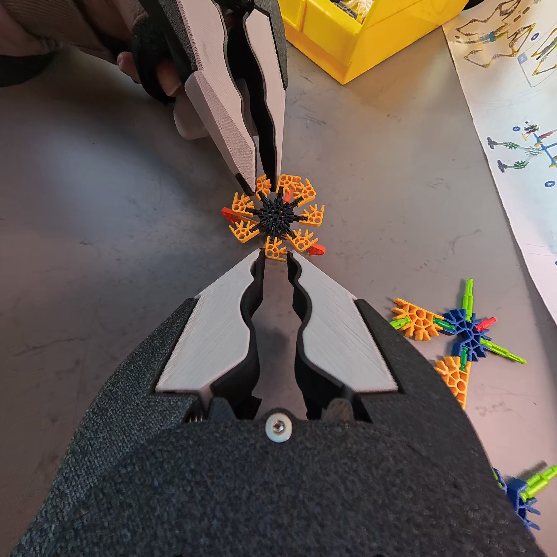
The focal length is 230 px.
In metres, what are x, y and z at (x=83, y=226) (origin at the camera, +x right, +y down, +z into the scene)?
(-0.138, -0.037, 0.165)

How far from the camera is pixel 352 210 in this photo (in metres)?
0.20

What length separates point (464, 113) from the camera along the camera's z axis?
0.27m

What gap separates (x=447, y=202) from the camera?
0.715 ft

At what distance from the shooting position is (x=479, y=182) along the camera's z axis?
0.762 feet

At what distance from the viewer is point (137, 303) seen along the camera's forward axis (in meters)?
0.15

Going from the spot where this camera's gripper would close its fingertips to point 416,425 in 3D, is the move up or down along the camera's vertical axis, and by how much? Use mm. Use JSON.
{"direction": "down", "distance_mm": 50}

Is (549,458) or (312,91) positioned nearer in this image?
(549,458)

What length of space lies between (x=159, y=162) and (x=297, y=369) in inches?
7.81

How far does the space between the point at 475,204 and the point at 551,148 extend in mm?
108

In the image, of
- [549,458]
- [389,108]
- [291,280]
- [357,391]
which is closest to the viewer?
[357,391]

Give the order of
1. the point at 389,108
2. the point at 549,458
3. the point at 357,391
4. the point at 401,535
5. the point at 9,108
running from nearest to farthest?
the point at 401,535 → the point at 357,391 → the point at 549,458 → the point at 9,108 → the point at 389,108

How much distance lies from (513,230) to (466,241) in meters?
0.05

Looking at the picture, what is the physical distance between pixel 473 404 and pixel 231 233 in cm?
21.1

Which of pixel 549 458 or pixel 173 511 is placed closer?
pixel 173 511

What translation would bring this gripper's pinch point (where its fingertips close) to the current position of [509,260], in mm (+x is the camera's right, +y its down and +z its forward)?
(204, -1, 53)

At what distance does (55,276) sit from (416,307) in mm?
249

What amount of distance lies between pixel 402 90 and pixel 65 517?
1.250 ft

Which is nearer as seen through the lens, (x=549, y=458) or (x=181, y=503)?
(x=181, y=503)

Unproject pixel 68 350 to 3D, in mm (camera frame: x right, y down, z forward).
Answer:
(-126, 43, 140)

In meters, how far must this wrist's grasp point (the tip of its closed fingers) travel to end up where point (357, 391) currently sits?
0.10

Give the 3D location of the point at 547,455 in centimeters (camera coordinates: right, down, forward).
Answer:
(18.1, 11.9, 15.7)

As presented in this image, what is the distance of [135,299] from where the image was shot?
0.15 metres

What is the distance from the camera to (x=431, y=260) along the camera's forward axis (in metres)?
0.20

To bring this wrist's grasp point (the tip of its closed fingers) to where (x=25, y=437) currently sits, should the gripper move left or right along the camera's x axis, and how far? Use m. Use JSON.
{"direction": "left", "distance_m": 0.135}

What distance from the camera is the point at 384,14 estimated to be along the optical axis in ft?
0.65

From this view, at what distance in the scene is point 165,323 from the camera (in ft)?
0.28
